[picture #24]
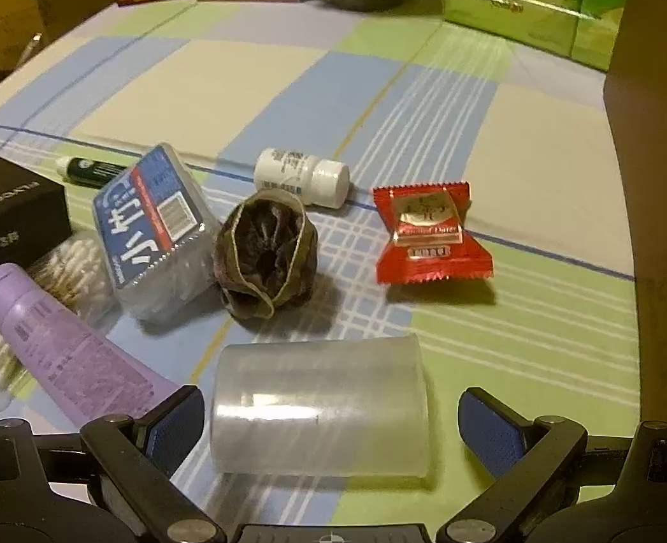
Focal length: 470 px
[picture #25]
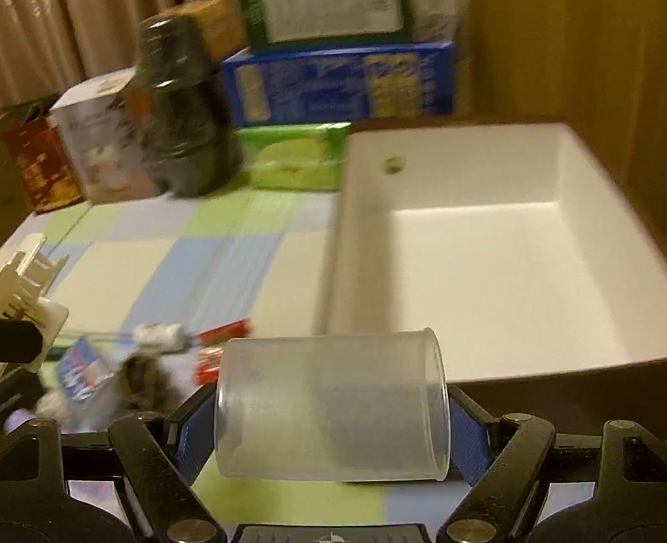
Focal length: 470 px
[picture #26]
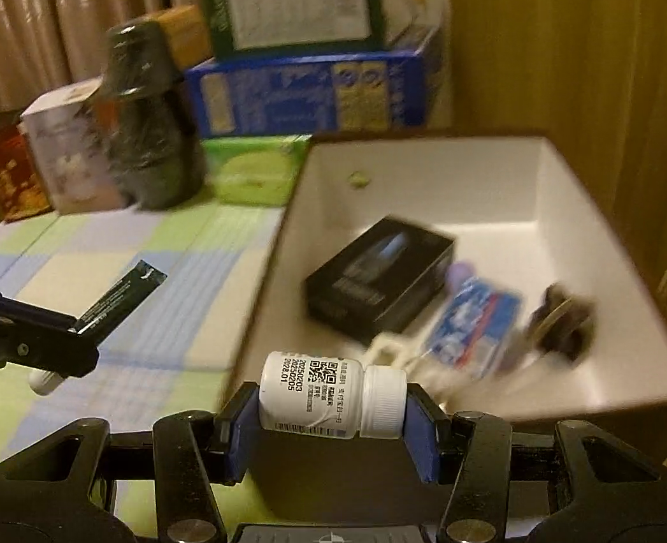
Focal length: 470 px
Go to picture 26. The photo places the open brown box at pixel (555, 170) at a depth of 42.4 centimetres.
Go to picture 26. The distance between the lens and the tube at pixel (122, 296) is 21.0 centimetres.
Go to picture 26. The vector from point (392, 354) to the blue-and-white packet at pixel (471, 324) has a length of 6.4 centimetres.
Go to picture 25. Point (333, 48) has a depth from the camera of 50.6 centimetres.
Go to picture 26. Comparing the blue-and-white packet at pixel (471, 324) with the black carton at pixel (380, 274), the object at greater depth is the black carton.
